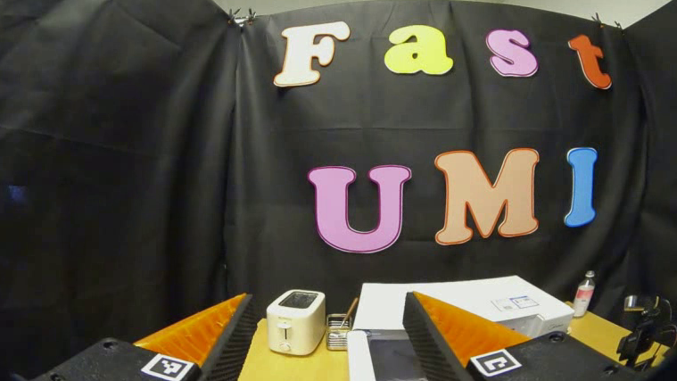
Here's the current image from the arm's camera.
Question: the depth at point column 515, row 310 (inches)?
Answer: 15.8 in

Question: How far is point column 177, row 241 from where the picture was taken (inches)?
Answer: 29.1 in

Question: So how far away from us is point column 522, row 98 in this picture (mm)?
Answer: 762 mm

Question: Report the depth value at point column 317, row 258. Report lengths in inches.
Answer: 34.2 in

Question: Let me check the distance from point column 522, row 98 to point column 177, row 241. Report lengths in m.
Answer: 1.207 m

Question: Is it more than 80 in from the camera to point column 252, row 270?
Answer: Nope

